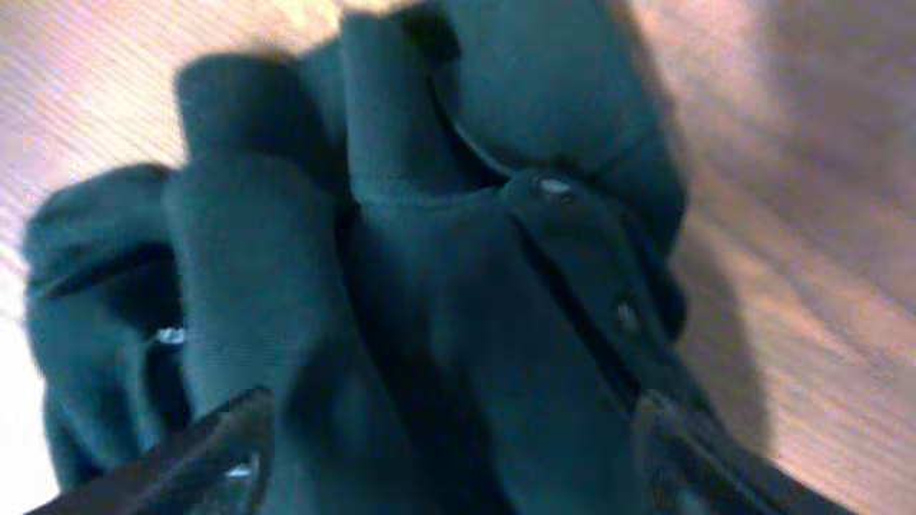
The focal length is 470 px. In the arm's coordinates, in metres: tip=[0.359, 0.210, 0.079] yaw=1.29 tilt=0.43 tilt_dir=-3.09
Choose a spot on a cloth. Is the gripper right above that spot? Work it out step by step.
Cloth: pixel (458, 458)
Going straight down, the gripper lands at: (464, 396)
Gap right in the picture ≈ -0.001 m
Gap up in the picture ≈ -0.014 m
Picture right, in the arm's axes = (cos(yaw), sin(yaw)) = (cos(1.29), sin(1.29)) = (0.277, 0.961)
Picture up, in the arm's axes = (-sin(yaw), cos(yaw)) = (-0.961, 0.277)
Move = gap right × picture right + gap up × picture up = -0.001 × (0.277, 0.961) + (-0.014) × (-0.961, 0.277) = (0.013, -0.005) m
New position = tip + move = (0.359, 0.210) + (0.013, -0.005) = (0.372, 0.205) m
Length of the move = √(0.013² + (-0.005)²) = 0.014 m
Lined up (within 0.02 m)? 0.014 < 0.02, so yes
